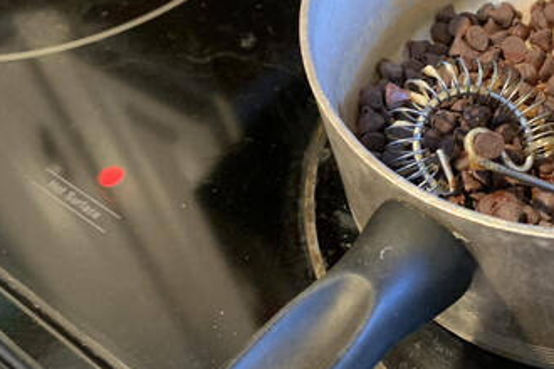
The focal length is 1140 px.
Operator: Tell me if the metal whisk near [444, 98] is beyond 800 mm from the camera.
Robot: No
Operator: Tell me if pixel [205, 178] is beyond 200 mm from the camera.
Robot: Yes
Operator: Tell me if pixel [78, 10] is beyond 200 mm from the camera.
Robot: Yes
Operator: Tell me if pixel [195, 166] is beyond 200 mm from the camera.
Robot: Yes
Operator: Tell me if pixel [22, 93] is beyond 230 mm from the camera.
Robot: Yes
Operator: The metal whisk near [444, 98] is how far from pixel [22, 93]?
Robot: Approximately 17.0 cm.
